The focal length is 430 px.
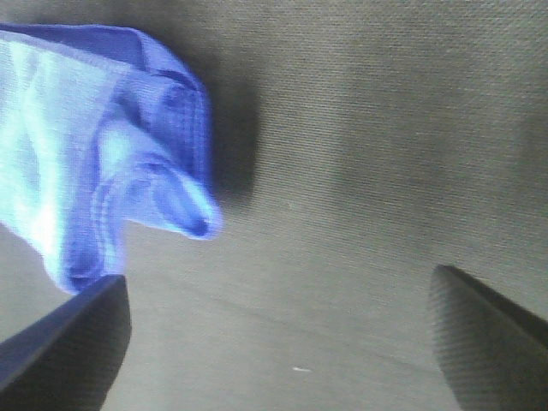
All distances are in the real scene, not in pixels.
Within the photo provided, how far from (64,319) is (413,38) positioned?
0.16 meters

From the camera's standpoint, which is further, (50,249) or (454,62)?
(50,249)

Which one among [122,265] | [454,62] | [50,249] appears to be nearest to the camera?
[454,62]

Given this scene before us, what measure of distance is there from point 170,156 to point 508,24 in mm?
151

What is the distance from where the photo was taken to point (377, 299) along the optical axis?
0.688 feet

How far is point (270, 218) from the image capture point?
22.6cm

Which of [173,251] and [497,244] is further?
[173,251]

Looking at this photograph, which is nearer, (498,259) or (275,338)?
(498,259)

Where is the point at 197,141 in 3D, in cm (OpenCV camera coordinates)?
(-3.8, -2.4, 21.2)

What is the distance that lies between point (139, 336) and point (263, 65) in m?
0.19

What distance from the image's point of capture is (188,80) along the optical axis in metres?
0.21

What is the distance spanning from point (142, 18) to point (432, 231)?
0.18 meters

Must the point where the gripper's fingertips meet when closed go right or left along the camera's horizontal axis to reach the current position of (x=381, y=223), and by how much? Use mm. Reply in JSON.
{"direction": "right", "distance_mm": 50}

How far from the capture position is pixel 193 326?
263mm

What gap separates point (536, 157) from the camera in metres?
0.17

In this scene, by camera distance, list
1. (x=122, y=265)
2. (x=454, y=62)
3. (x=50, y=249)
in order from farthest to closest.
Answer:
1. (x=122, y=265)
2. (x=50, y=249)
3. (x=454, y=62)

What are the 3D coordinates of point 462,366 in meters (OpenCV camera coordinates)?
(0.045, 0.042, 0.102)

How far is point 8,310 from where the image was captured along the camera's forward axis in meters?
0.34

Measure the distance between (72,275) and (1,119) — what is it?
9.1cm

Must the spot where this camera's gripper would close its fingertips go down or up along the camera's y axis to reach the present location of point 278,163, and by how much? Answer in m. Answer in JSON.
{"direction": "up", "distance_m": 0.045}

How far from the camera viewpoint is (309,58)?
0.20 meters

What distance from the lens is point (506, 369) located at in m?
0.09

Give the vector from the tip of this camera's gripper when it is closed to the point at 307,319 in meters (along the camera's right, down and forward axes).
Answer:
(0.018, 0.037, 0.108)

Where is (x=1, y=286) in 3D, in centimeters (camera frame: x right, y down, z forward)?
(-21.5, 7.5, 34.0)

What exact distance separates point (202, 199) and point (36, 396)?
134 millimetres

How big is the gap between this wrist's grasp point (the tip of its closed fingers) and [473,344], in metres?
0.05

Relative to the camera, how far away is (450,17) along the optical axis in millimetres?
172
